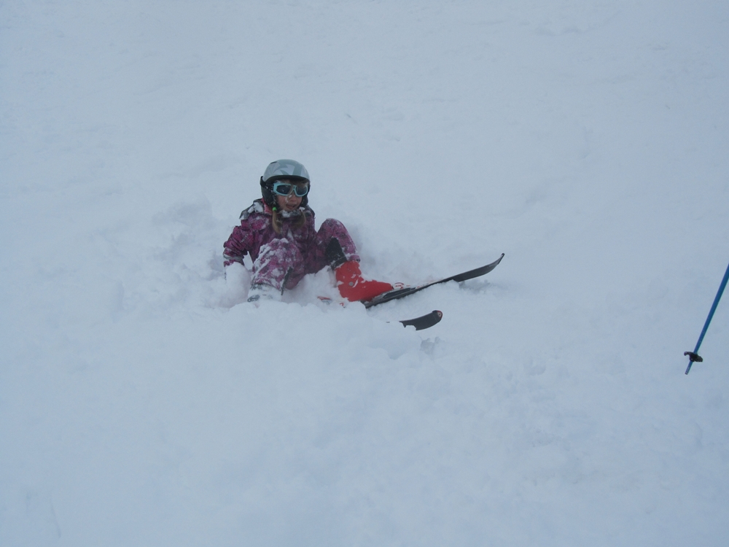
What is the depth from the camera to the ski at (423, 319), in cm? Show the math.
Edge pixels: (402, 325), (442, 313)
Actual size across the line of sight: about 30.4 cm
Size in pixels = sqrt((442 - 402)^2 + (325 - 313)^2) = 42 px
Focal length: about 420 px
Distance from the camera = focal length * actual size / size in pixels = 420 * 30.4 / 42 = 304.0 cm
